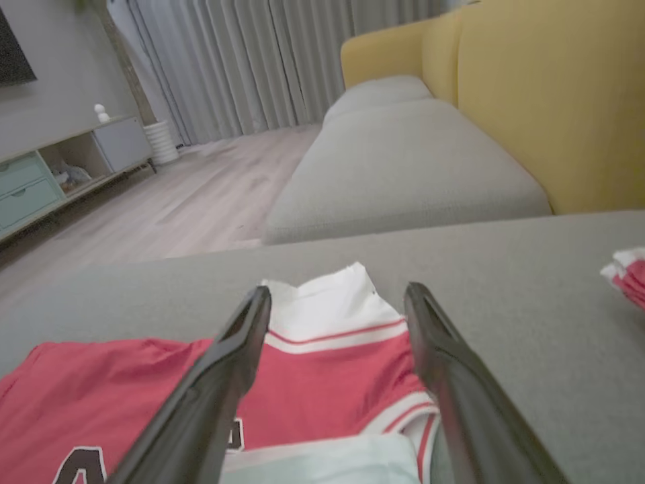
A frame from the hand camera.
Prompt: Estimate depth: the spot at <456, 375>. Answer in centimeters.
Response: Approx. 7.1cm

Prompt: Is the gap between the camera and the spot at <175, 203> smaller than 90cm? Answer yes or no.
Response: No

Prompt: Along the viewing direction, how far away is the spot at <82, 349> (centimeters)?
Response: Approx. 34.7cm

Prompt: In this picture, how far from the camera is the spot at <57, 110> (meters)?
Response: Approx. 2.534m

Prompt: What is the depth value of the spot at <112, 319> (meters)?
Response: Approx. 0.412m

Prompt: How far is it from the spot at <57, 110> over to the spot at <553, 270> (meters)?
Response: Approx. 3.276m

